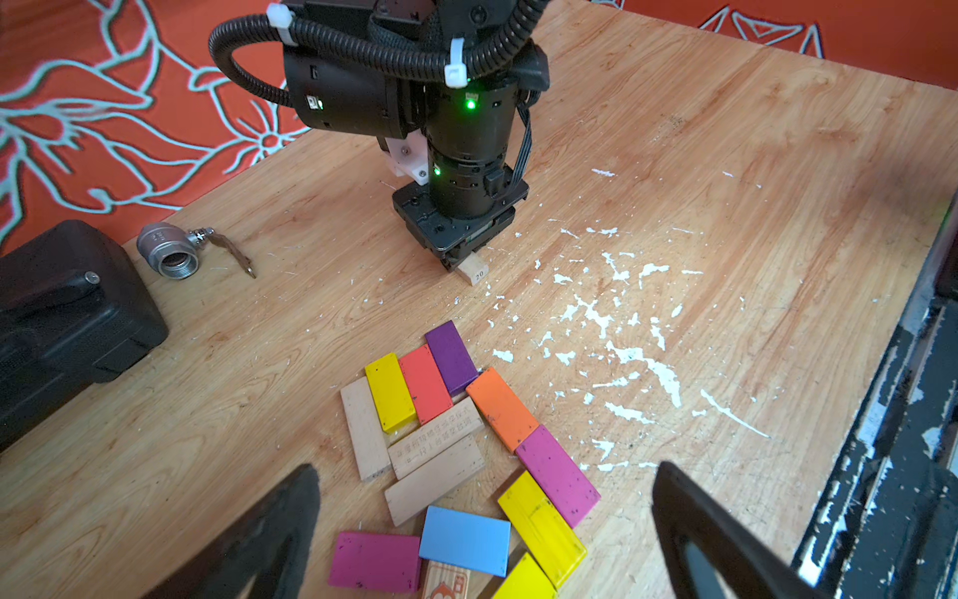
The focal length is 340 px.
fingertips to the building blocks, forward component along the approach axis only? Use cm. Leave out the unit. 12.4
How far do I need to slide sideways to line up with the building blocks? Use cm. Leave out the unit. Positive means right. -2.6
